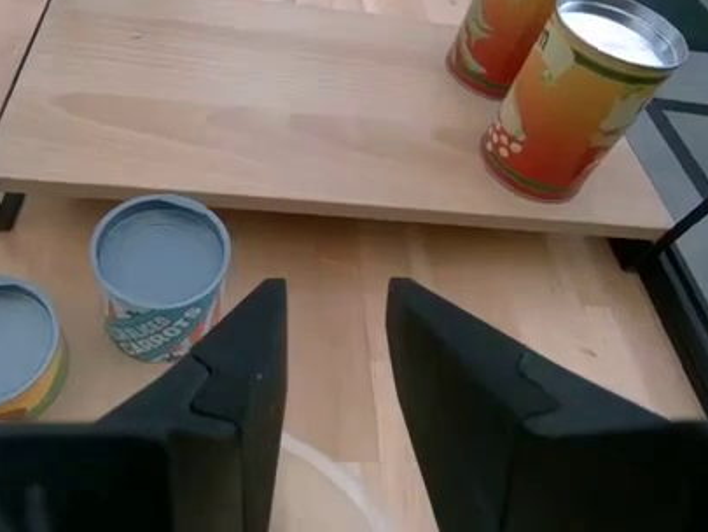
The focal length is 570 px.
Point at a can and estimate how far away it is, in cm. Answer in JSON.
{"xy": [610, 51], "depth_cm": 27.0}
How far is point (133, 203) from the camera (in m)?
0.28
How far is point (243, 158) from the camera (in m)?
0.32
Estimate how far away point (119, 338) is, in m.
0.28
